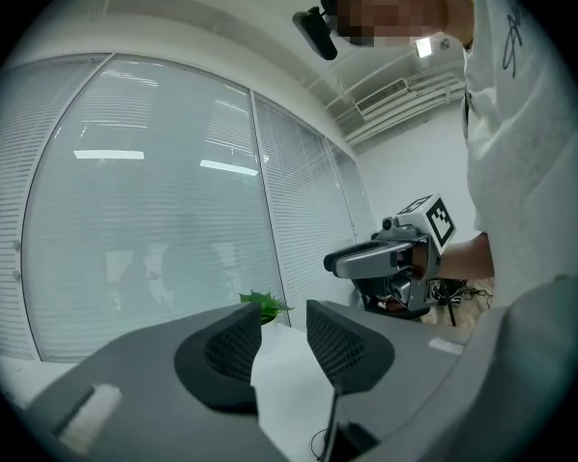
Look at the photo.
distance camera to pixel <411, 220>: 168 mm
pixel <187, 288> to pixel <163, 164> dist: 486 mm
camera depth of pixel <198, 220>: 509 mm
